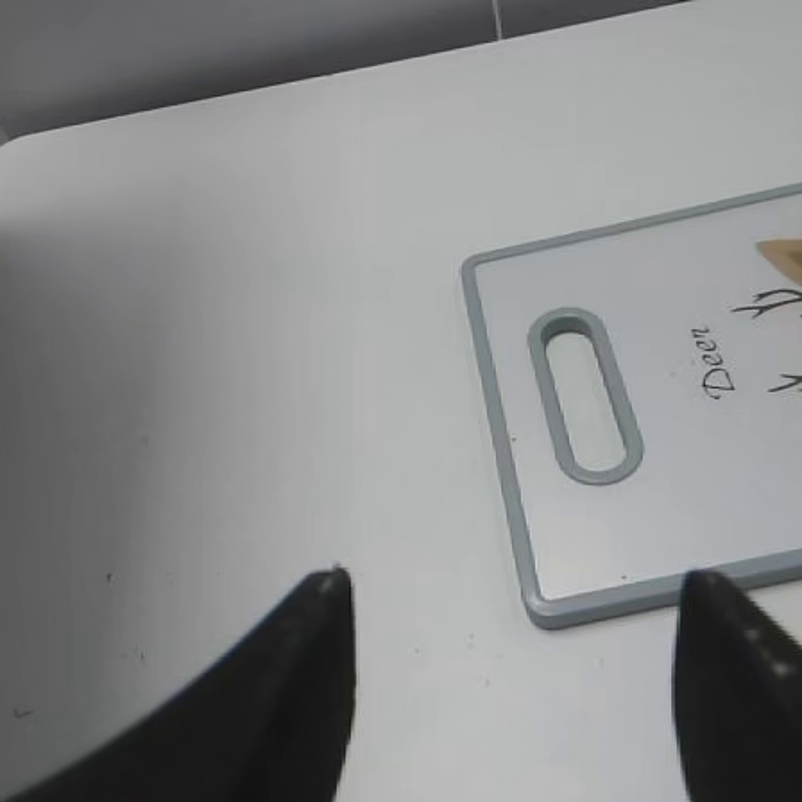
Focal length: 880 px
Input: How far ahead of your fingertips is the cutting board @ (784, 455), counting only the way the gripper faces?
Output: 0.256 meters in the pointing direction.
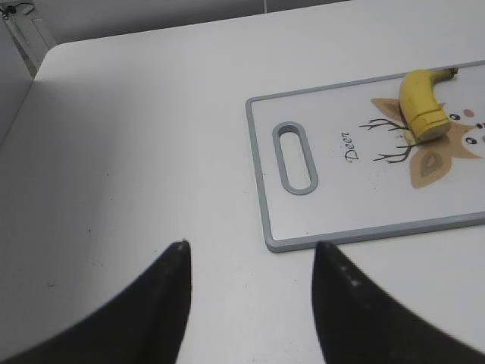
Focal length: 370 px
Input: How far ahead of your fingertips is the banana, counting only the way the gripper faces?
Output: 0.296 meters in the pointing direction.
